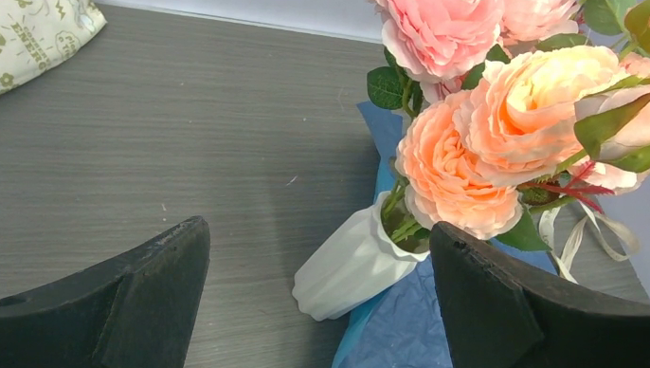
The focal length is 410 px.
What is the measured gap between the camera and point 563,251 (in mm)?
743

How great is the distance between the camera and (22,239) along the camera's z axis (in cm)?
46.3

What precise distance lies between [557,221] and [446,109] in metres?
0.71

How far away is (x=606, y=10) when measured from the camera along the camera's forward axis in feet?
0.81

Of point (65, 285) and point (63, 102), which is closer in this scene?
point (65, 285)

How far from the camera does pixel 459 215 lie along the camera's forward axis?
0.661 feet

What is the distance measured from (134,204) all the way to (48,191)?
0.323ft

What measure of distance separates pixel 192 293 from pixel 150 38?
64.0cm

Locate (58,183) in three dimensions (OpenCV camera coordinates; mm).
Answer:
(-331, -1, 505)

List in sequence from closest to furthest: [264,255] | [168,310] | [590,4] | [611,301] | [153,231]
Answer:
[611,301] → [168,310] → [590,4] → [153,231] → [264,255]

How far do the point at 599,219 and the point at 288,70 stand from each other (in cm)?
68.5

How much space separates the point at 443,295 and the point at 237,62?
2.124 feet

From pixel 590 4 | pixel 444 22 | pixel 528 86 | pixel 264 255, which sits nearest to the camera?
pixel 528 86

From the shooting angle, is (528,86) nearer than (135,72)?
Yes

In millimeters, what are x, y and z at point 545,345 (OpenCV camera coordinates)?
(38, 28, 70)

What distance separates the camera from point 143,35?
0.66 meters

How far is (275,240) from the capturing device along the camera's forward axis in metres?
0.57

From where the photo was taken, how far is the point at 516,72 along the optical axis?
0.17 meters

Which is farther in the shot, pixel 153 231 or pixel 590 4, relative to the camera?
pixel 153 231

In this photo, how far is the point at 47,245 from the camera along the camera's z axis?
46.9cm

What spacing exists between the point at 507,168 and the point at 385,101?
13.9 centimetres

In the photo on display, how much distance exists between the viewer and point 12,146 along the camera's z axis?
50.7 centimetres

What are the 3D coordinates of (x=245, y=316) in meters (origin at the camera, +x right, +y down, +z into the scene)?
(-0.098, 0.163, 0.507)
